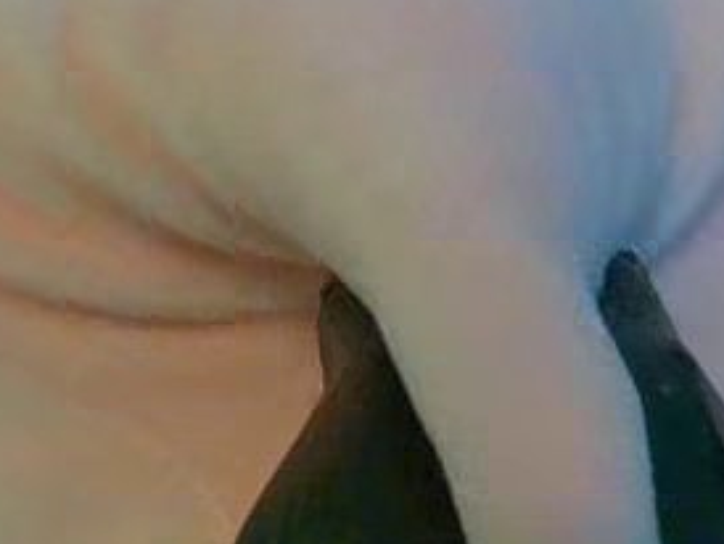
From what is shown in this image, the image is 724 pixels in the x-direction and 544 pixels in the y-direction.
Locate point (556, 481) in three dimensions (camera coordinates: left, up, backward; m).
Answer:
(-0.011, -0.012, -0.061)

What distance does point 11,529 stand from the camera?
12.6 centimetres

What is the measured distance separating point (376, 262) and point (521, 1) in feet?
0.081

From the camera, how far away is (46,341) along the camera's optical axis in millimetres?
122

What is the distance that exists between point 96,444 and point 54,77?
43 millimetres

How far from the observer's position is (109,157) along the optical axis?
0.100 meters

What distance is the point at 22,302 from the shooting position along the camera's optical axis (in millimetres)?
121

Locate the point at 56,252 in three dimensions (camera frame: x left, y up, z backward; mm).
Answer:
(31, 2, -114)

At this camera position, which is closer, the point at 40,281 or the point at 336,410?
the point at 336,410

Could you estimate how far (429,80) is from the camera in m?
0.070

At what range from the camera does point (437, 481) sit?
6.2 cm

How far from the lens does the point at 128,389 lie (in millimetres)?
121

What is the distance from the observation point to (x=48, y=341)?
122 millimetres

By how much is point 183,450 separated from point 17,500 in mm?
22

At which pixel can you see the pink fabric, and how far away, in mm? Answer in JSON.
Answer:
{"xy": [350, 67], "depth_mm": 72}

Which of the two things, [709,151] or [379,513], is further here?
[709,151]

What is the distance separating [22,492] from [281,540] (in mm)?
72
